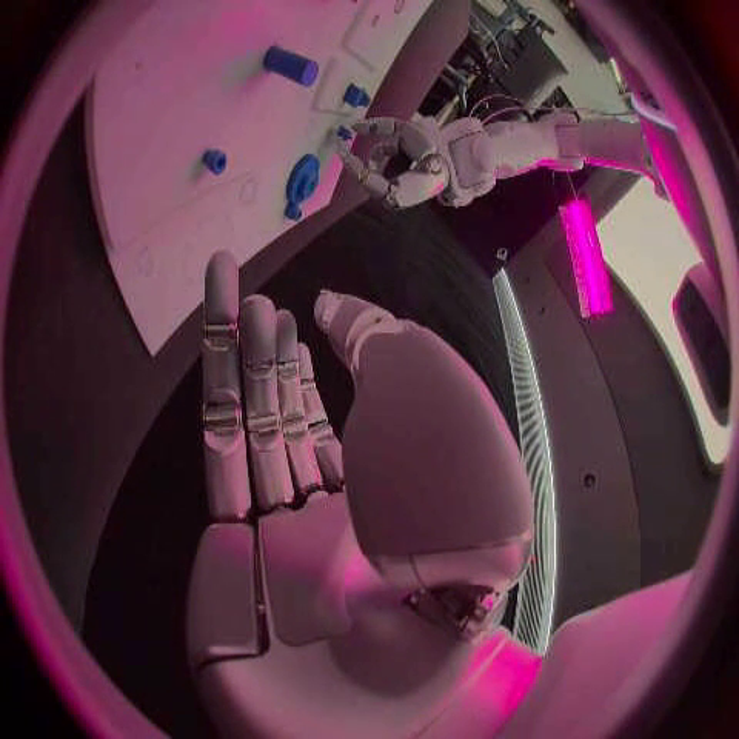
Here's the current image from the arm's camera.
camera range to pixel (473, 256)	2.723 m
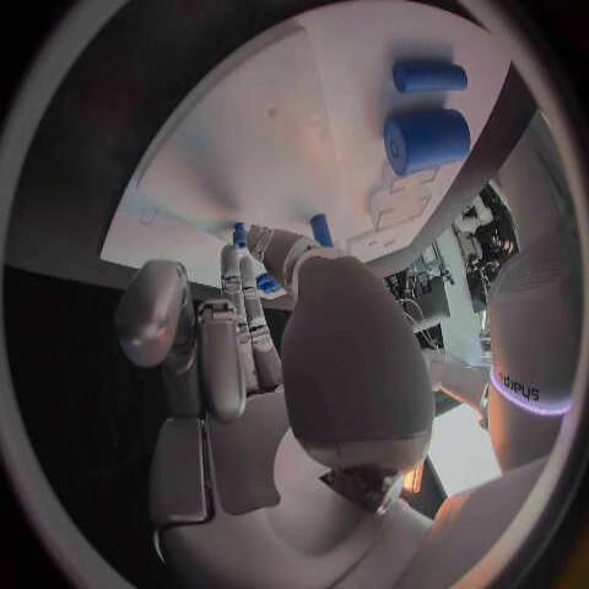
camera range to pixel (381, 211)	0.150 m
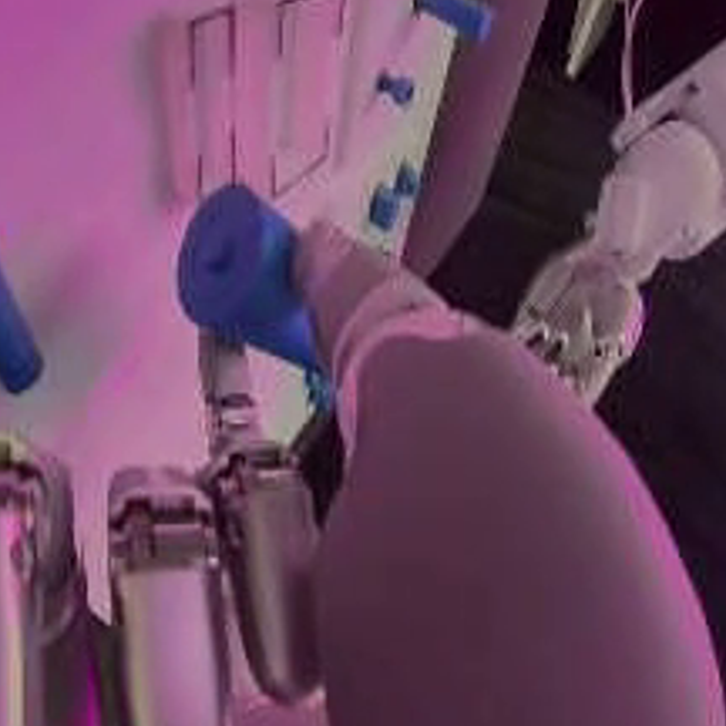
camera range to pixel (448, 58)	0.338 m
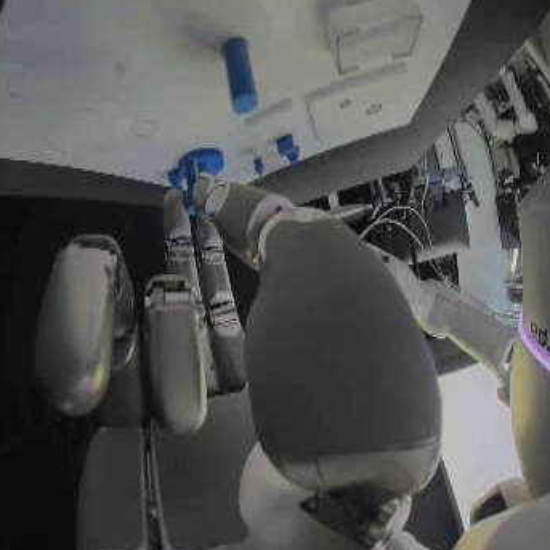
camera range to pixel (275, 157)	0.318 m
